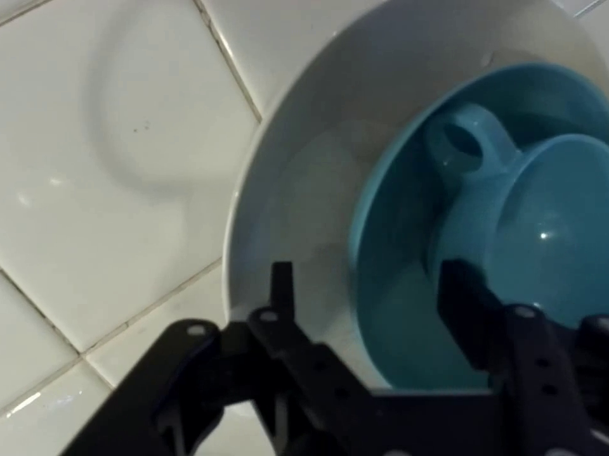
1. What's the spatial distance between the spot at [232, 211] and the blue bowl at pixel [400, 304]? Give it in m. Return JSON.
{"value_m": 0.091}
2. what depth is the blue cup at pixel [565, 222] at
Give it in m. Return JSON.
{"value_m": 0.212}
3. I'd like the distance from the camera to the spot at [84, 73]. Give it in m. Return JSON.
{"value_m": 0.157}
4. How far is the white plate at pixel [305, 170] from where the picture was taken? Give it in m. Return JSON.
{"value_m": 0.190}
